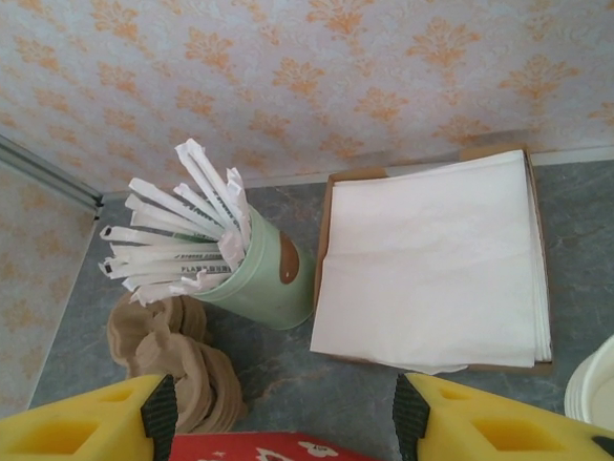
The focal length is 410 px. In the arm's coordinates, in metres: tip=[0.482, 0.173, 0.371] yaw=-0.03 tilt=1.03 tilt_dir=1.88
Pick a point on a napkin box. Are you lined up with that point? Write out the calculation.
Napkin box: at (437, 263)
Going straight down, the gripper lands at: (466, 436)
Offset right in the image ≈ 0.003 m
Offset up in the image ≈ 0.154 m
Image right, in the arm's axes = (cos(yaw), sin(yaw)) = (cos(-0.03), sin(-0.03)) = (1.000, -0.030)
Image up, in the arm's axes = (-sin(yaw), cos(yaw)) = (0.030, 1.000)
Move = offset right × image right + offset up × image up = 0.003 × (1.000, -0.030) + 0.154 × (0.030, 1.000) = (0.008, 0.154) m
New position = tip + move = (0.482, 0.173) + (0.008, 0.154) = (0.490, 0.327) m
Distance to move = √(0.008² + 0.154²) = 0.154 m
Lined up (within 0.02 m)? 0.154 ≥ 0.02, so no
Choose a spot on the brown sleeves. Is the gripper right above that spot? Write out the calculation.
Brown sleeves: at (174, 357)
Going straight down, the gripper lands at: (466, 436)
Offset right in the image ≈ -0.279 m
Offset up in the image ≈ 0.085 m
Image right, in the arm's axes = (cos(yaw), sin(yaw)) = (cos(-0.03), sin(-0.03)) = (1.000, -0.030)
Image up, in the arm's axes = (-sin(yaw), cos(yaw)) = (0.030, 1.000)
Move = offset right × image right + offset up × image up = -0.279 × (1.000, -0.030) + 0.085 × (0.030, 1.000) = (-0.276, 0.093) m
New position = tip + move = (0.482, 0.173) + (-0.276, 0.093) = (0.206, 0.266) m
Distance to move = √((-0.276)² + 0.093²) = 0.291 m
Lined up (within 0.02 m)? 0.291 ≥ 0.02, so no
